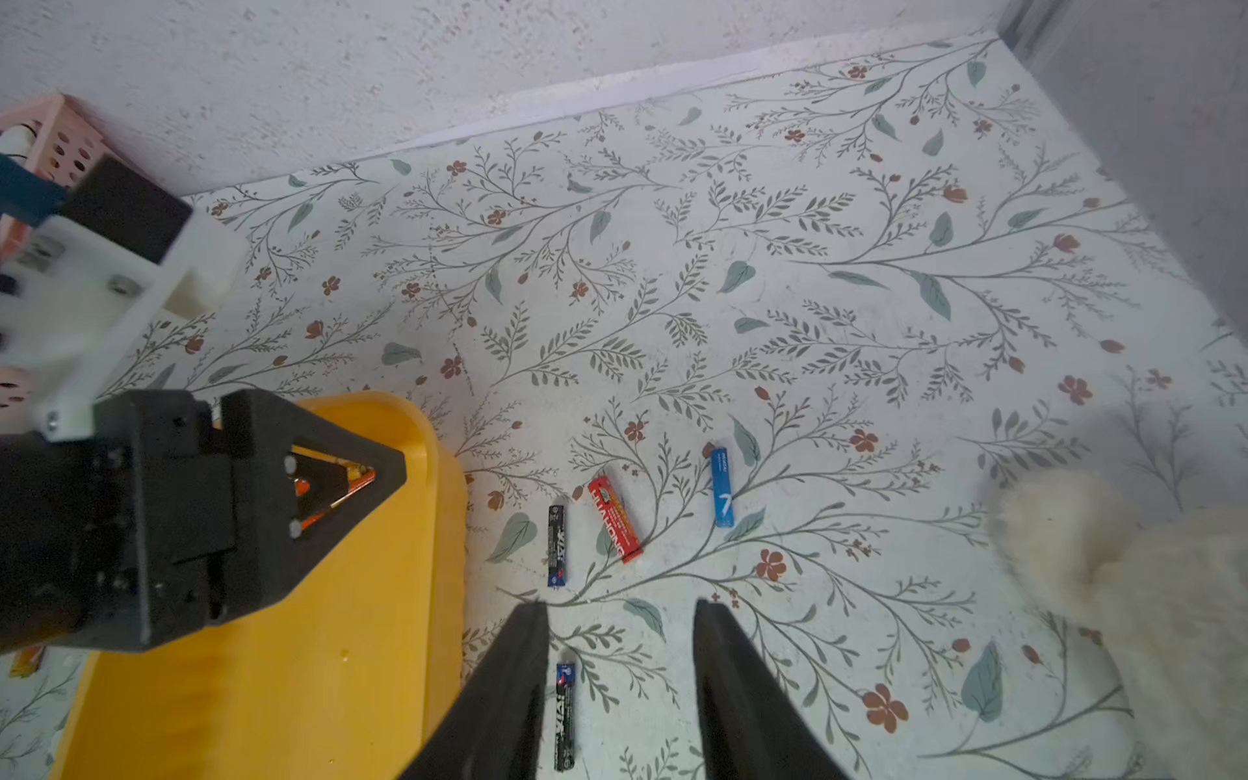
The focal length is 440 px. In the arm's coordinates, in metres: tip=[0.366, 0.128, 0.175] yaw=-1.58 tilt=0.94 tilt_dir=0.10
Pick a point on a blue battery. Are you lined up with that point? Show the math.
Blue battery: at (722, 488)
Going straight down, the gripper lands at: (664, 625)
Gap right in the image ≈ 0.036 m
Gap up in the image ≈ 0.066 m
Image right, in the arm's axes = (cos(yaw), sin(yaw)) = (cos(-1.58), sin(-1.58)) = (-0.009, -1.000)
Image up, in the arm's axes = (-sin(yaw), cos(yaw)) = (1.000, -0.009)
Move = gap right · image right + gap up · image up = 0.036 · (-0.009, -1.000) + 0.066 · (1.000, -0.009) = (0.066, -0.037) m
Goal = tip + move = (0.366, 0.128) + (0.066, -0.037) = (0.432, 0.091) m
Distance to move = √(0.066² + (-0.037)²) = 0.076 m
Lined up (within 0.02 m)? 0.076 ≥ 0.02, so no
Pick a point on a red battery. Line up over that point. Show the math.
Red battery: at (614, 519)
Going straight down, the gripper lands at: (664, 625)
Gap right in the image ≈ -0.026 m
Gap up in the image ≈ 0.051 m
Image right, in the arm's axes = (cos(yaw), sin(yaw)) = (cos(-1.58), sin(-1.58)) = (-0.009, -1.000)
Image up, in the arm's axes = (-sin(yaw), cos(yaw)) = (1.000, -0.009)
Move = gap right · image right + gap up · image up = -0.026 · (-0.009, -1.000) + 0.051 · (1.000, -0.009) = (0.051, 0.026) m
Goal = tip + move = (0.366, 0.128) + (0.051, 0.026) = (0.417, 0.154) m
Distance to move = √(0.051² + 0.026²) = 0.057 m
Already lined up (within 0.02 m)? 0.057 ≥ 0.02, so no
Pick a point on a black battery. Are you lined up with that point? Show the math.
Black battery: at (558, 543)
Going straight down, the gripper lands at: (664, 625)
Gap right in the image ≈ -0.060 m
Gap up in the image ≈ 0.038 m
Image right, in the arm's axes = (cos(yaw), sin(yaw)) = (cos(-1.58), sin(-1.58)) = (-0.009, -1.000)
Image up, in the arm's axes = (-sin(yaw), cos(yaw)) = (1.000, -0.009)
Move = gap right · image right + gap up · image up = -0.060 · (-0.009, -1.000) + 0.038 · (1.000, -0.009) = (0.039, 0.060) m
Goal = tip + move = (0.366, 0.128) + (0.039, 0.060) = (0.405, 0.188) m
Distance to move = √(0.039² + 0.060²) = 0.072 m
Lined up (within 0.02 m)? 0.072 ≥ 0.02, so no
